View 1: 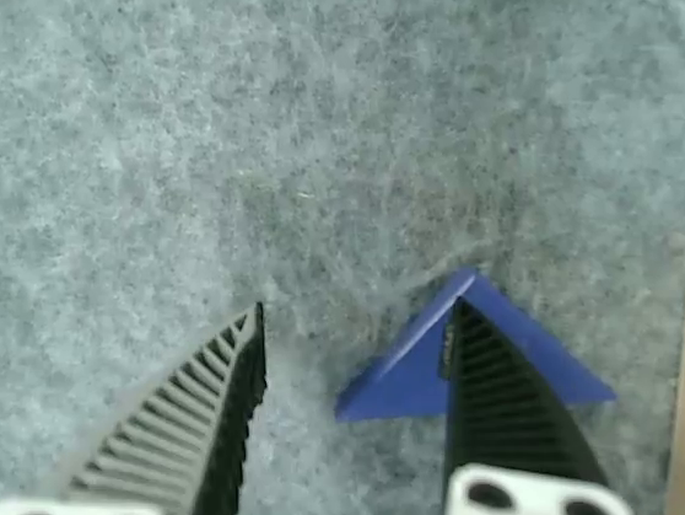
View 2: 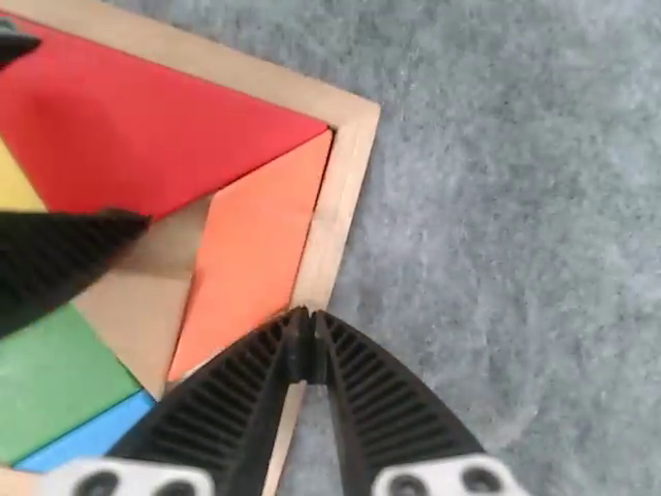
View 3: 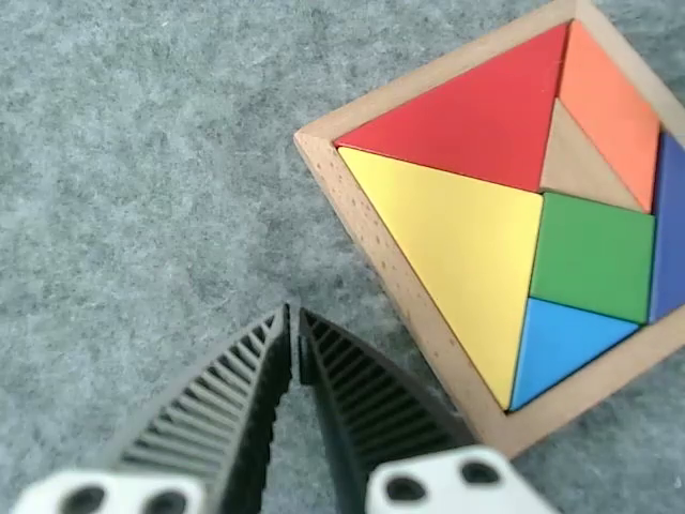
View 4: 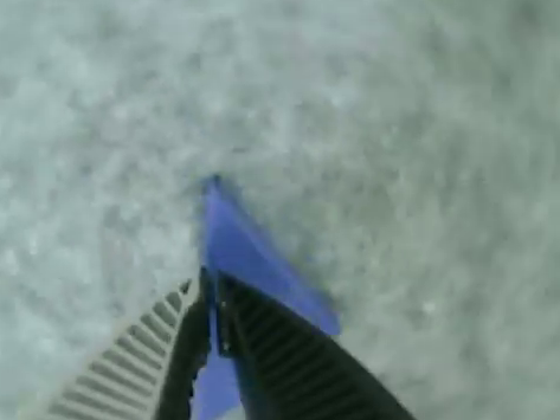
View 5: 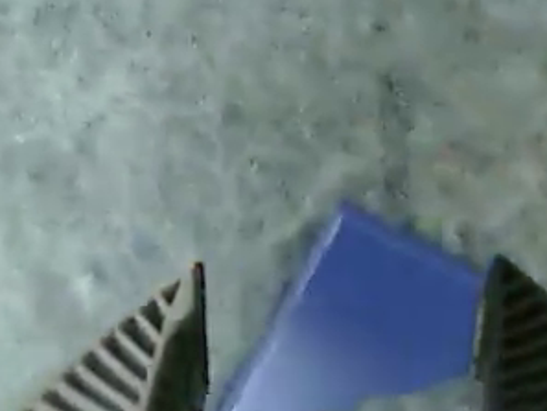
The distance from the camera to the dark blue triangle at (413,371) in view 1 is 13.4 centimeters.
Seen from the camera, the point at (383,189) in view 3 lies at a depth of 15.7 centimeters.
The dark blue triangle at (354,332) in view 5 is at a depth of 14.2 centimeters.
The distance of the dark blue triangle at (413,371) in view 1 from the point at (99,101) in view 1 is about 10.0 centimeters.
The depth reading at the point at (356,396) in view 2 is 9.3 centimeters.
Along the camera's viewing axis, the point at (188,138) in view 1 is 13.4 centimeters out.
